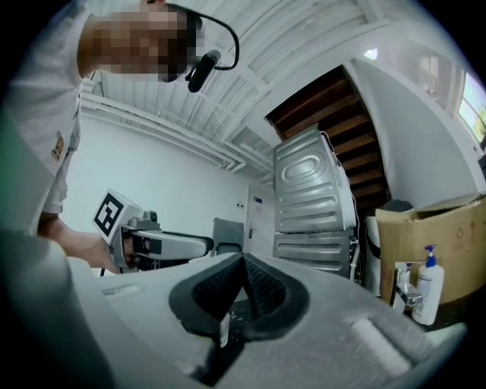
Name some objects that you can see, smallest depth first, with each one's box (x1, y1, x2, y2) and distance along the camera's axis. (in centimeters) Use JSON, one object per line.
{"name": "silver metal appliance", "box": [273, 128, 356, 277], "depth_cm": 62.3}
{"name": "gray chair", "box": [211, 218, 244, 256], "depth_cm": 195.7}
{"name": "white door", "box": [244, 185, 275, 256], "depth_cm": 276.5}

